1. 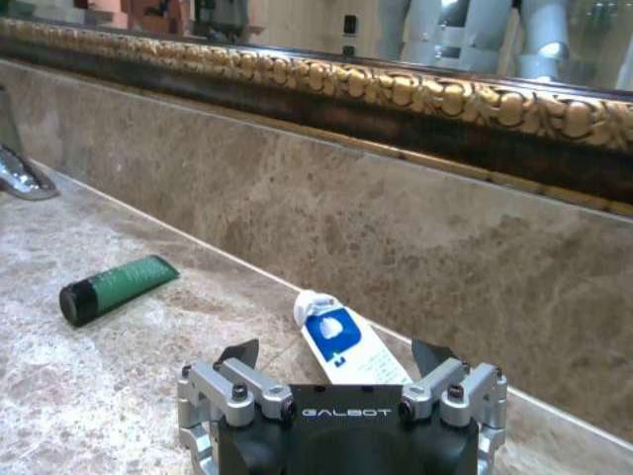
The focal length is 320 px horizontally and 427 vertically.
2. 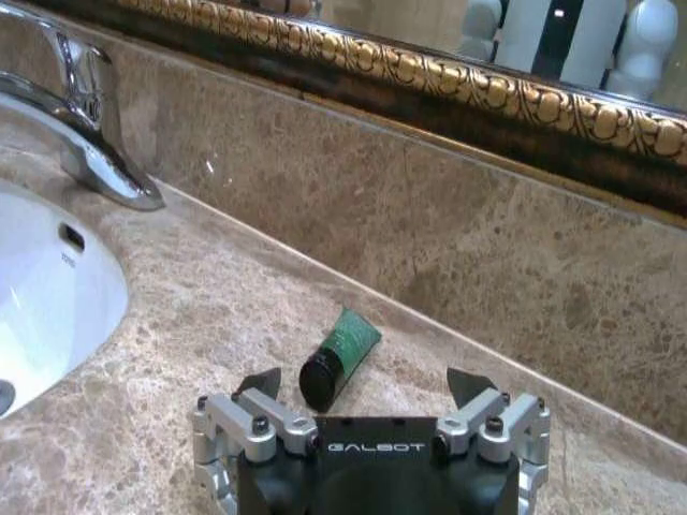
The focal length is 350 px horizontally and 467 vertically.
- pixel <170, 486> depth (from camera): 15.8 centimeters
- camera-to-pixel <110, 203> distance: 38.6 centimeters
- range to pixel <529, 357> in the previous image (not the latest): 26.1 centimeters
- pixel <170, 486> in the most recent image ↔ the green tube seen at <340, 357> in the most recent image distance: 10.6 centimeters
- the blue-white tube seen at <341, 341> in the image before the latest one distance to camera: 24.3 centimeters
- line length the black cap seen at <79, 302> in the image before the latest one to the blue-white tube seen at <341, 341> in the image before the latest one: 21.4 centimeters
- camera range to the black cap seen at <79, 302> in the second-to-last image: 26.1 centimeters
